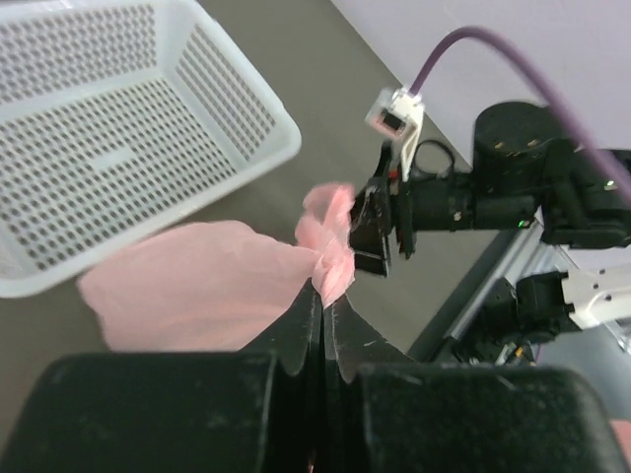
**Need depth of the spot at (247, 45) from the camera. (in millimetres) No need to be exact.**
643 millimetres from the camera.

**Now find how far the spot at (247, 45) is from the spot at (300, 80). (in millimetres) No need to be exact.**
About 101 millimetres apart.

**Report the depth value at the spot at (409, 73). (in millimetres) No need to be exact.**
828 millimetres from the camera.

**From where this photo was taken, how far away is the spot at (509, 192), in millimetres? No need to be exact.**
I'd say 321 millimetres.

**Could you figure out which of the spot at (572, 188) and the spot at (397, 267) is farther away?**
The spot at (397, 267), I'd say.

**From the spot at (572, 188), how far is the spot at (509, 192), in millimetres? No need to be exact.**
About 50 millimetres.

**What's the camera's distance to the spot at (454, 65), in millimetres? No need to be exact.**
Around 759 millimetres.

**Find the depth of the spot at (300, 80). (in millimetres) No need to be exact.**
666 millimetres, roughly.

